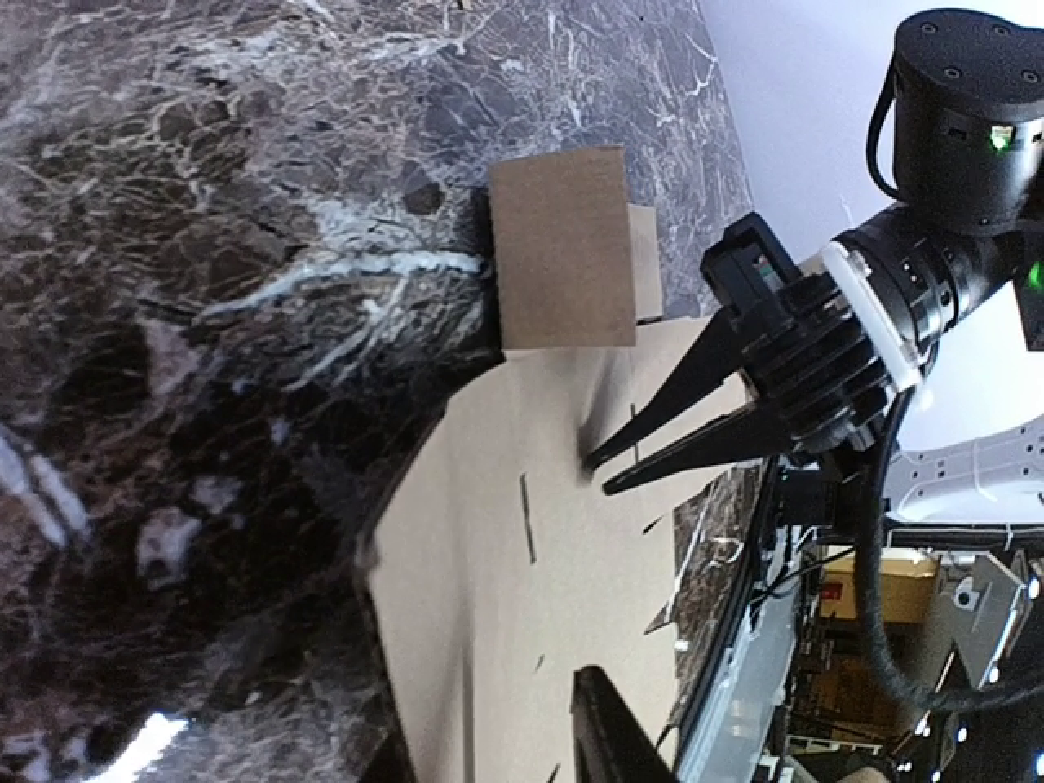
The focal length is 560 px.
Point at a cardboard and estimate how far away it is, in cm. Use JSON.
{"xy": [557, 204], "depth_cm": 15.4}
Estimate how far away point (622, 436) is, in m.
0.204
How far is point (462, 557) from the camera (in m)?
0.159
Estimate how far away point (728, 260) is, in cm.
17.5
